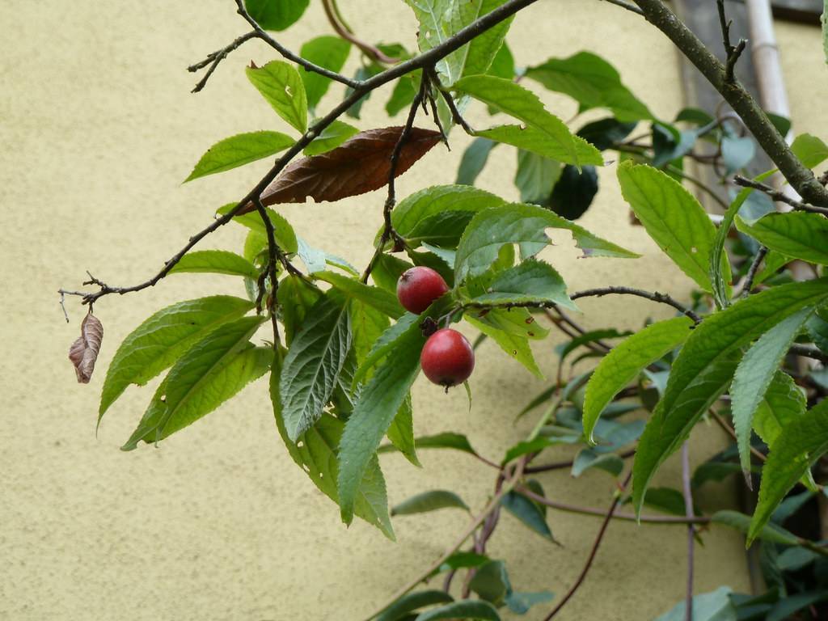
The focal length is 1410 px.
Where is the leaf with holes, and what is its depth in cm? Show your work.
Pixel: (348, 166)
Edge pixels: (242, 208), (438, 135)
Apparent size = √((438 - 242)² + (208 - 135)²) = 209 px
Actual size ≈ 8.3 cm
Depth = focal length × actual size / apparent size = 1410 × 8.3 / 209 = 56.0 cm
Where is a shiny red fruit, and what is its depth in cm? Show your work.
Pixel: (447, 357)
Edge pixels: (444, 328), (450, 386)
Apparent size = √((450 - 444)² + (386 - 328)²) = 58 px
Actual size ≈ 2.1 cm
Depth = focal length × actual size / apparent size = 1410 × 2.1 / 58 = 51.1 cm
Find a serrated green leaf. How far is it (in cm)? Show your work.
Pixel: (377, 409)
Edge pixels: (342, 518), (432, 305)
Apparent size = √((432 - 342)² + (518 - 305)²) = 231 px
Actual size ≈ 8.2 cm
Depth = focal length × actual size / apparent size = 1410 × 8.2 / 231 = 50.1 cm
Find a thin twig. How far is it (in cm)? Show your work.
Pixel: (392, 185)
Edge pixels: (366, 281), (424, 78)
Apparent size = √((424 - 366)² + (281 - 78)²) = 211 px
Actual size ≈ 8.5 cm
Depth = focal length × actual size / apparent size = 1410 × 8.5 / 211 = 56.8 cm
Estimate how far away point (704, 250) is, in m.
0.571
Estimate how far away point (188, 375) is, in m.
0.572
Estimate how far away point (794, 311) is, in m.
0.497
